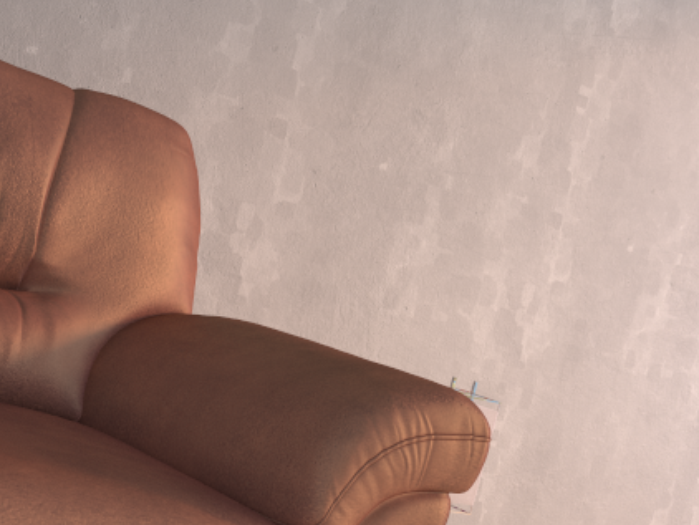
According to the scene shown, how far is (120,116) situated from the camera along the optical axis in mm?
2535

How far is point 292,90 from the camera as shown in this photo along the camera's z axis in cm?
385

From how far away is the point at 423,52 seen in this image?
13.4ft

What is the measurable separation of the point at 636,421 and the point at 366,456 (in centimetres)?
310

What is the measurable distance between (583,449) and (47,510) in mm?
3259

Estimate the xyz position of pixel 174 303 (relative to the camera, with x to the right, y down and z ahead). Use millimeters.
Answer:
(-299, 72, 2546)

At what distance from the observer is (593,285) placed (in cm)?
462

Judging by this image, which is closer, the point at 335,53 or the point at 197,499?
the point at 197,499

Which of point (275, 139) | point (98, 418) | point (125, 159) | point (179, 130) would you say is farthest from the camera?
point (275, 139)

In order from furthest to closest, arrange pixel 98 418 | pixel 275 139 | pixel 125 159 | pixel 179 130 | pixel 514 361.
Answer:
pixel 514 361 → pixel 275 139 → pixel 179 130 → pixel 125 159 → pixel 98 418

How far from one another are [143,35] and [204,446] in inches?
67.6

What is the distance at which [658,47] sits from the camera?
4.62 meters

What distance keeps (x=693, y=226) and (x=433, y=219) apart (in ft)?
3.69

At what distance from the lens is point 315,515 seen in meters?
1.87

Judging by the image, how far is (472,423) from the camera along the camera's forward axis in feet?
6.58

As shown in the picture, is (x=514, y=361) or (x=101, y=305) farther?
(x=514, y=361)

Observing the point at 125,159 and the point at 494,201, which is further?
the point at 494,201

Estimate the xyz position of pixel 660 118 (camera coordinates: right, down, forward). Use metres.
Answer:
(0.99, -0.46, 4.68)

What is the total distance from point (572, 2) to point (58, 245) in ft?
7.90

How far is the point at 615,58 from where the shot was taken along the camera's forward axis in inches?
178

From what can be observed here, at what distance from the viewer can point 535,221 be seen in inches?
174

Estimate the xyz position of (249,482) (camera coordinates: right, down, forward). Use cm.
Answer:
(-14, 30, 198)

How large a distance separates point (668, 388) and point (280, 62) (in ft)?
6.27
